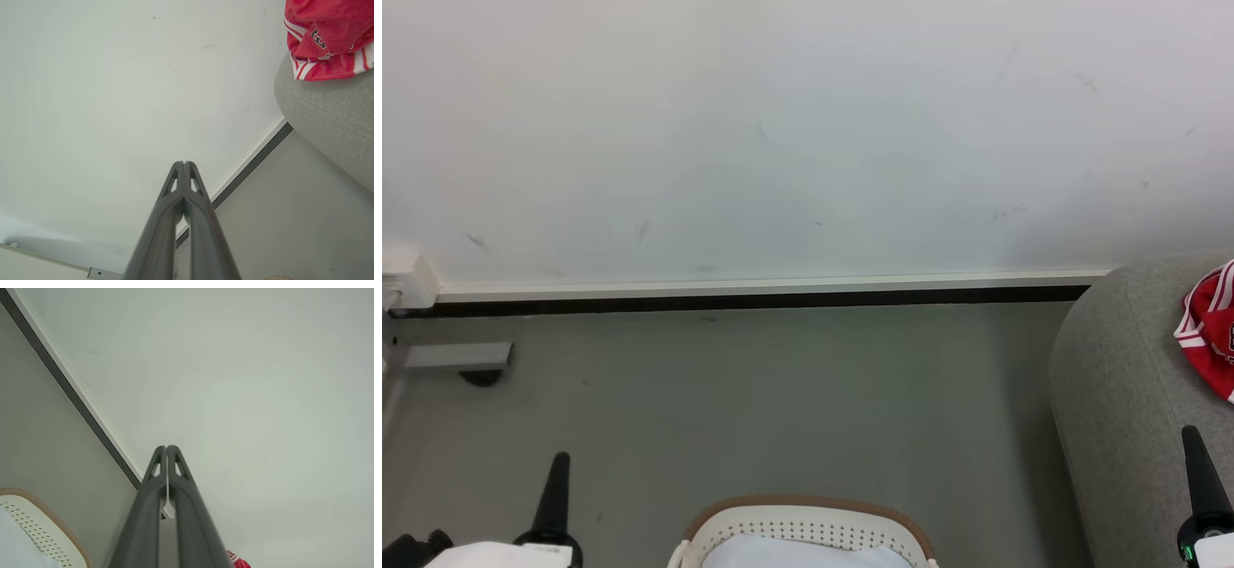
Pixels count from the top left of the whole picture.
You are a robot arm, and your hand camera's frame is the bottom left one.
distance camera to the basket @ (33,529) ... 32.9 cm
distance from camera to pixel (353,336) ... 54.6 cm
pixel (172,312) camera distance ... 52.8 cm
